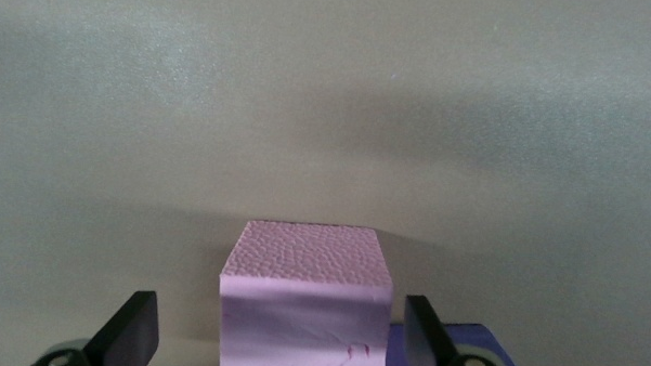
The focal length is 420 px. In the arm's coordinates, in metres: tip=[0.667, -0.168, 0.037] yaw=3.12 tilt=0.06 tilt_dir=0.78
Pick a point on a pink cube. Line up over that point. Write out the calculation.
Pink cube: at (302, 327)
Where the gripper would land: (281, 315)
Gap right in the picture: about 0.009 m
Gap up in the picture: about 0.006 m (measured in the arm's xy plane; from this camera angle, the point appears below the landing spot)
Picture right, in the arm's axes = (cos(yaw), sin(yaw)) = (cos(3.12), sin(3.12)) = (-1.000, 0.022)
Picture up, in the arm's axes = (-sin(yaw), cos(yaw)) = (-0.022, -1.000)
Move = gap right * picture right + gap up * picture up = 0.009 * (-1.000, 0.022) + 0.006 * (-0.022, -1.000) = (-0.009, -0.006) m
New position = tip + move = (0.667, -0.168) + (-0.009, -0.006) = (0.658, -0.174) m
Length of the move = sqrt((-0.009)^2 + (-0.006)^2) = 0.011 m
Already lined up (within 0.02 m)? 0.011 < 0.02, so yes
